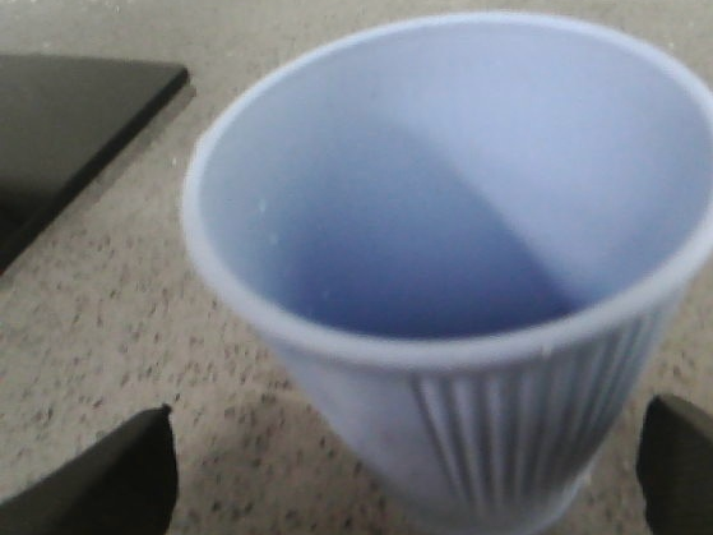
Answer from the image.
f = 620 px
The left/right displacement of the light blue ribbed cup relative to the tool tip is 1.1 centimeters to the right.
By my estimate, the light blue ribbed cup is 14.5 centimeters from the camera.
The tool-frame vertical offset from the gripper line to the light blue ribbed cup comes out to 3.4 centimeters up.
